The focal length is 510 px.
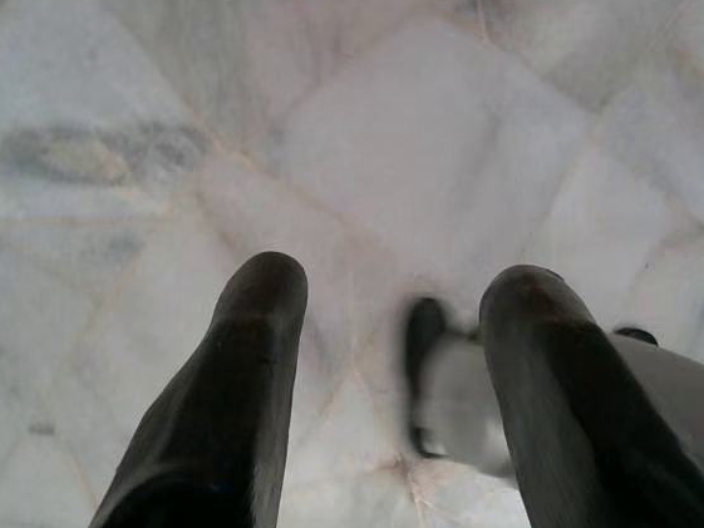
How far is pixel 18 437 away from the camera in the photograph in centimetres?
66.9

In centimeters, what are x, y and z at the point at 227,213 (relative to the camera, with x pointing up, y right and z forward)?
(6.4, -16.0, 66.1)

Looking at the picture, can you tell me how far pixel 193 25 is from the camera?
0.659 meters

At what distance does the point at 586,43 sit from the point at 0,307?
838mm

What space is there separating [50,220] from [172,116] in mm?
208

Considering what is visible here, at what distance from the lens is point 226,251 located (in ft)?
2.170

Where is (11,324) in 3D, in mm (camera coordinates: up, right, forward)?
(-79, -443, 667)

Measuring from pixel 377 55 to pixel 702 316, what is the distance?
21.50 inches

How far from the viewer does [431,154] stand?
66.0 centimetres

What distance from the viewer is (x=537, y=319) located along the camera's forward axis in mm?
80

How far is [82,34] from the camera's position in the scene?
66.2cm

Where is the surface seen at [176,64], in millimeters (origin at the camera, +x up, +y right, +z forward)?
(255, -225, 660)

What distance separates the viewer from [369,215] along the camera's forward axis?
66.0cm

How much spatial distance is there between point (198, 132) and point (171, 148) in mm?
41

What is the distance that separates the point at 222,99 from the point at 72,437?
0.481 m

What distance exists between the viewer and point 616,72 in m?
0.665

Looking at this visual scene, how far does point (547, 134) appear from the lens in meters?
0.662

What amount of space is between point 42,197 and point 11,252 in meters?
0.082
